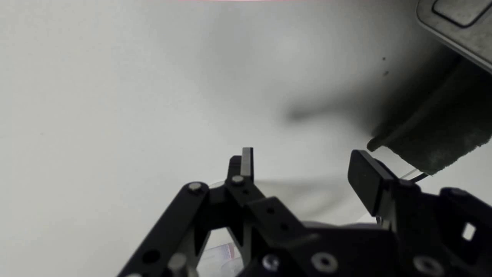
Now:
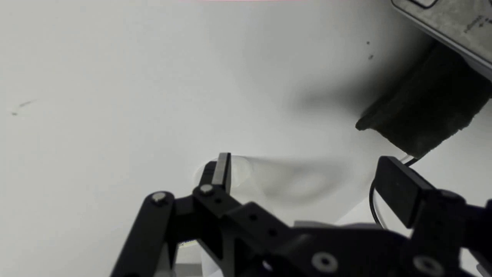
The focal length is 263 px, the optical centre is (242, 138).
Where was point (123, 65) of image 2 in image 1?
[100, 95]
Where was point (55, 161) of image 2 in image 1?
[28, 199]
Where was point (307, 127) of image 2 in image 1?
[313, 148]
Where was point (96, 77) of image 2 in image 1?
[68, 110]
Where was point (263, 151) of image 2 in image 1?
[264, 174]
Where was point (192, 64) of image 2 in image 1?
[183, 91]
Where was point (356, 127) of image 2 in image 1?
[368, 146]
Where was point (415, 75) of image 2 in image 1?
[434, 92]
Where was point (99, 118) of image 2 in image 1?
[76, 153]
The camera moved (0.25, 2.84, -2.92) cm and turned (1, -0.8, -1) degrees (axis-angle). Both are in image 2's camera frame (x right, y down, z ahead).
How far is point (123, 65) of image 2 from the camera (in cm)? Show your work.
In image 1: (100, 95)
Lens distortion: small
With the camera's turn undone = (100, 95) rotated by (-1, 0.8, 1) degrees = (106, 98)
Disparity in y = 98 - 65 = 33 px
Pixels from centre = 98 - 138 = -40 px
Depth = (focal length · move down - pixels from centre · move ahead) / disparity = (263 · 2.84 - (-40) · (-2.92)) / 33 = (746.92 - 116.8) / 33 = 630.12 / 33 = 19.1 cm
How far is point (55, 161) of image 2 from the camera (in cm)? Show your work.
In image 1: (28, 199)
Lens distortion: small
With the camera's turn undone = (28, 199) rotated by (-1, 0.8, 1) degrees = (32, 199)
Disparity in y = 199 - 161 = 38 px
Pixels from centre = 199 - 138 = 61 px
Depth = (focal length · move down - pixels from centre · move ahead) / disparity = (263 · 2.84 - 61 · (-2.92)) / 38 = (746.92 - (-178.12)) / 38 = 925.04 / 38 = 24.3 cm
